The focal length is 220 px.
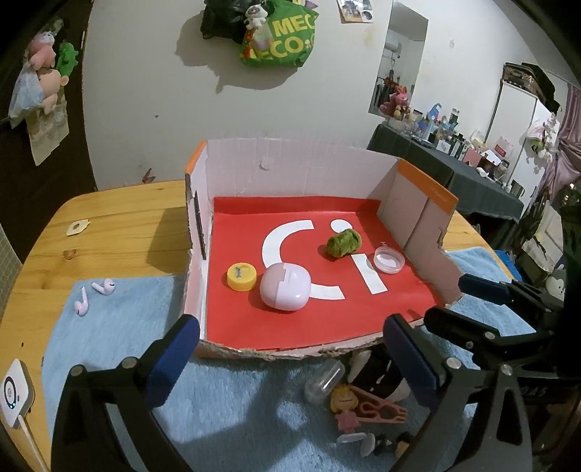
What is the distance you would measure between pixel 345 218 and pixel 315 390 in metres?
0.255

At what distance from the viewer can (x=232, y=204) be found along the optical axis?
0.954 feet

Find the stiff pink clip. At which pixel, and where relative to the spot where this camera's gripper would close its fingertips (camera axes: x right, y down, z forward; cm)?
[378,412], offset (6.9, 9.3, 0.3)

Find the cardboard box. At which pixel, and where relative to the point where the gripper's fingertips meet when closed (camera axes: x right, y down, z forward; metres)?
(291,167), offset (0.000, -0.146, 0.149)

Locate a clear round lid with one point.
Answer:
(389, 259)

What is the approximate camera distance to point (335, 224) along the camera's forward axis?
12.52 inches

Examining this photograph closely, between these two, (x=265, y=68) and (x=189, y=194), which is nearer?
(x=189, y=194)

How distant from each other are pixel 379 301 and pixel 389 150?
119.1cm

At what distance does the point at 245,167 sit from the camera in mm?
265

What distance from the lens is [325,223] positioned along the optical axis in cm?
31.7

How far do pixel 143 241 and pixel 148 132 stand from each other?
1.126 metres

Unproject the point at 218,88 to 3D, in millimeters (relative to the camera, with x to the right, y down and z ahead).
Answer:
(-376, -844, 879)

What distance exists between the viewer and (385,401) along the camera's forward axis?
139 millimetres

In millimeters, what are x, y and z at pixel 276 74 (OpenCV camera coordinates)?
(-73, -920, 884)

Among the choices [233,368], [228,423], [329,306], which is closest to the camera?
[228,423]

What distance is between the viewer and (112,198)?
316 millimetres

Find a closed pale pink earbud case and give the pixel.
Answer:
(286, 286)

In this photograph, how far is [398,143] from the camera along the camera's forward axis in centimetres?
102.5

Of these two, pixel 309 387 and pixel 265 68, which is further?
pixel 265 68

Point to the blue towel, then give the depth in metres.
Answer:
(120, 327), 0.159 metres

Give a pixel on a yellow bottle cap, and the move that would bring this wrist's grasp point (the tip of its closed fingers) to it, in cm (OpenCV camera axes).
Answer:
[242,277], offset (-4.7, -1.0, 8.0)

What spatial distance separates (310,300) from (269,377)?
86mm

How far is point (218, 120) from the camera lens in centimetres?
101.1
